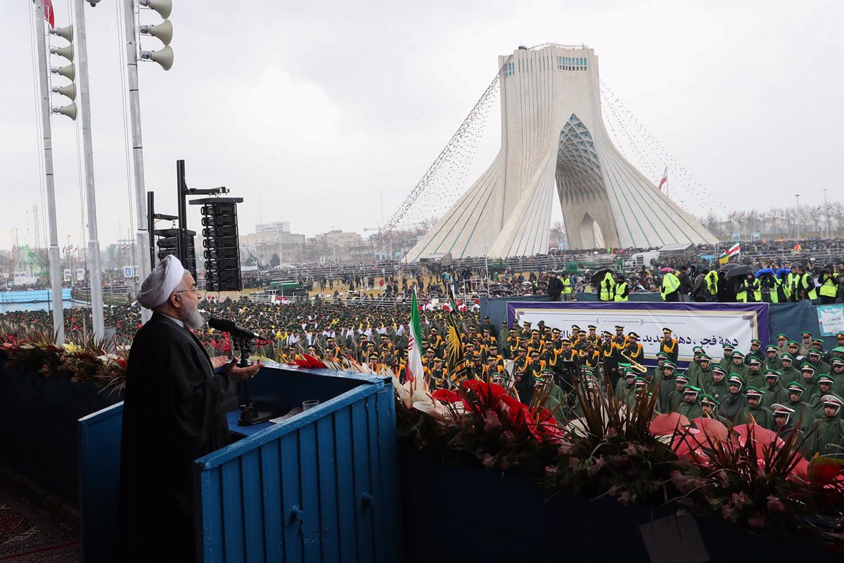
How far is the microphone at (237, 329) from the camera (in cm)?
272.3
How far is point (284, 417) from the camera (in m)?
3.06
